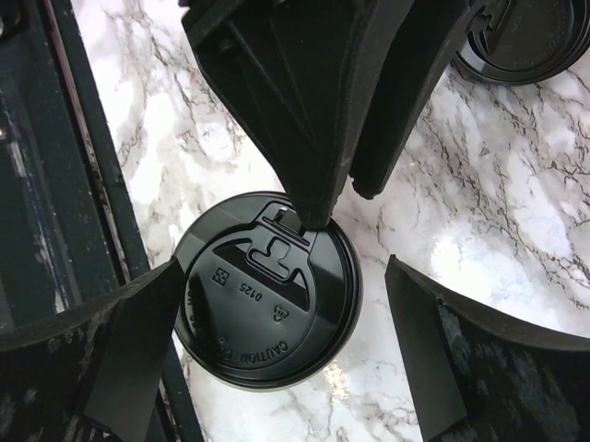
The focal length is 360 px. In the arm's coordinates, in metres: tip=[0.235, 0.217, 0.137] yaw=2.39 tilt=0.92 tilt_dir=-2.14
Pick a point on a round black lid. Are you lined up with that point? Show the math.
Round black lid: pixel (267, 295)
Where the gripper would land if lowered vertically: (286, 269)
Gap right in the image ≈ -0.008 m
Gap up in the image ≈ -0.010 m
Image right, in the arm's axes = (cos(yaw), sin(yaw)) = (cos(2.39), sin(2.39)) = (-0.731, 0.683)
Image up, in the arm's axes = (-sin(yaw), cos(yaw)) = (-0.683, -0.731)
Move = gap right × image right + gap up × image up = -0.008 × (-0.731, 0.683) + (-0.010) × (-0.683, -0.731) = (0.013, 0.002) m
New position = tip + move = (0.235, 0.217) + (0.013, 0.002) = (0.248, 0.219) m
Length of the move = √(0.013² + 0.002²) = 0.013 m
Lined up (within 0.02 m)? 0.013 < 0.02, so yes
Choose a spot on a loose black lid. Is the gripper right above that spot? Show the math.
Loose black lid: pixel (525, 41)
Where the gripper would land if lowered vertically: (286, 269)
Gap right in the image ≈ 0.134 m
Gap up in the image ≈ 0.139 m
Image right, in the arm's axes = (cos(yaw), sin(yaw)) = (cos(2.39), sin(2.39)) = (-0.731, 0.683)
Image up, in the arm's axes = (-sin(yaw), cos(yaw)) = (-0.683, -0.731)
Move = gap right × image right + gap up × image up = 0.134 × (-0.731, 0.683) + 0.139 × (-0.683, -0.731) = (-0.193, -0.010) m
New position = tip + move = (0.235, 0.217) + (-0.193, -0.010) = (0.042, 0.207) m
Length of the move = √((-0.193)² + (-0.010)²) = 0.193 m
Lined up (within 0.02 m)? 0.193 ≥ 0.02, so no
